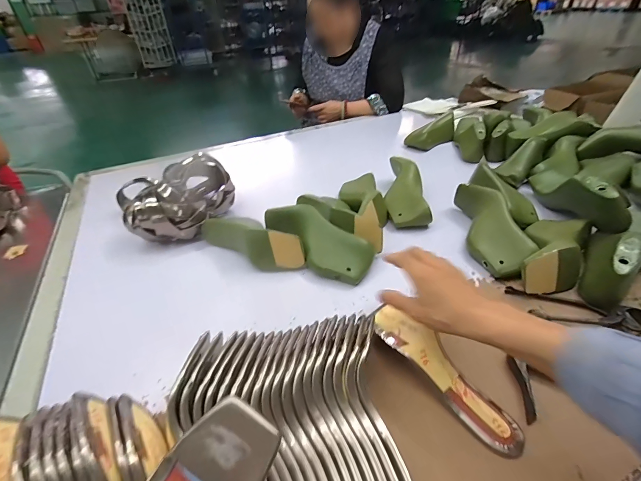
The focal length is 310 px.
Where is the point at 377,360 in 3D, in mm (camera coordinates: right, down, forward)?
(75, 157, 412)

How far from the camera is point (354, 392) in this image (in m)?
0.337

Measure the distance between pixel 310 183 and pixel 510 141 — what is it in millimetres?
719

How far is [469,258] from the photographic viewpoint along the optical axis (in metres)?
0.576

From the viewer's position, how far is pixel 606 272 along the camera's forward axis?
0.451 m

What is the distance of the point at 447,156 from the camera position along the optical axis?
0.942m

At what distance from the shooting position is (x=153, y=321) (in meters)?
0.512

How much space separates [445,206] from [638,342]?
479 mm

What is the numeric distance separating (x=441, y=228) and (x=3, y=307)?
103.2 cm

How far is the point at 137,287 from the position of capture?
0.567 meters

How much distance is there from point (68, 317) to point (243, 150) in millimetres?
806

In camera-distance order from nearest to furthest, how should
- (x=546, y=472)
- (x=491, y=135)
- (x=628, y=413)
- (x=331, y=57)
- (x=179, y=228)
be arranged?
1. (x=628, y=413)
2. (x=546, y=472)
3. (x=179, y=228)
4. (x=491, y=135)
5. (x=331, y=57)

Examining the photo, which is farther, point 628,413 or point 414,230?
point 414,230

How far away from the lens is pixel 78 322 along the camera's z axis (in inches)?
19.14

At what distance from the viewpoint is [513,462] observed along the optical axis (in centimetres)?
32.1

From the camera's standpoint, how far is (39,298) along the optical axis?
1.752 feet

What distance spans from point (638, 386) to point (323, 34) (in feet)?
4.664

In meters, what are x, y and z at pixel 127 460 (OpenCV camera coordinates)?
(-0.170, 0.193, 0.276)

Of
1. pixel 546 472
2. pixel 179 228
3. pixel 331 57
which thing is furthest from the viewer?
pixel 331 57

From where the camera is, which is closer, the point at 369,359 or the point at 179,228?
the point at 369,359

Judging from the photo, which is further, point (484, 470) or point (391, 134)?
point (391, 134)

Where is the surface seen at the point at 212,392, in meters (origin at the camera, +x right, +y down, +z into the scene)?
(-0.111, 0.156, 0.323)

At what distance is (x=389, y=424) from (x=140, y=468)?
0.826ft
